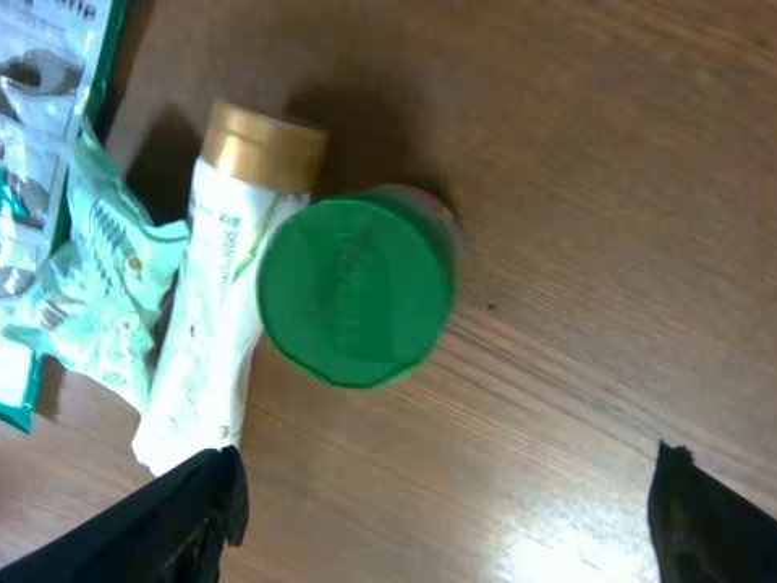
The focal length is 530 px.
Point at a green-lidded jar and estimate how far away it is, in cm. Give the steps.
Position in the image: (360, 264)
Edges: (258, 287), (455, 287)
Apparent size = 455 - 258 = 197 px
Actual size: about 6.7 cm
Distance from the camera = focal length * actual size / apparent size = 530 * 6.7 / 197 = 18.0 cm
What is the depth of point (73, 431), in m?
0.310
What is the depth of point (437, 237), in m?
0.179
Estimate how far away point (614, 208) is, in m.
0.237
